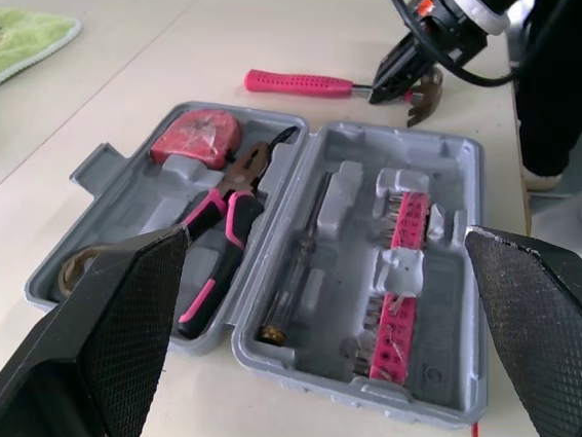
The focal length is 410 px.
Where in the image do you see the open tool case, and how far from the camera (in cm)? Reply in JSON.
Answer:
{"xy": [453, 183], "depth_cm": 28.0}

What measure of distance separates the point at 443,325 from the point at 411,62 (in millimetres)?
207

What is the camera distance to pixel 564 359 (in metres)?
0.066

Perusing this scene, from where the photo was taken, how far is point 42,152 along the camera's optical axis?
1.135 ft

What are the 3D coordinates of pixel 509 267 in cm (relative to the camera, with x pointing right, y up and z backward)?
(4.5, -1.0, -8.4)

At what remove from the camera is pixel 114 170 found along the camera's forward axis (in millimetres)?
290

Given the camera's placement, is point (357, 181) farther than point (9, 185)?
No

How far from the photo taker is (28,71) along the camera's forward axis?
1.453 feet

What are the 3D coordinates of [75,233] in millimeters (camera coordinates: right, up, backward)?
(-137, -10, -257)

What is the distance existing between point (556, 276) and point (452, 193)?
0.213 metres

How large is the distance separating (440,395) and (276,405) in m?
0.079

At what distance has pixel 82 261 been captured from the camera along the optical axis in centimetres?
25.2

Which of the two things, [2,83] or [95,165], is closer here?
[95,165]

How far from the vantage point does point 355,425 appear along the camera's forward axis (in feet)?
0.638

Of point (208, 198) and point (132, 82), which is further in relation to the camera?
point (132, 82)

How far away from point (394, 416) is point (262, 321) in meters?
0.078

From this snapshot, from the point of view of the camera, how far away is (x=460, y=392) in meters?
0.190

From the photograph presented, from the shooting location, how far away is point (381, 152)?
12.03 inches
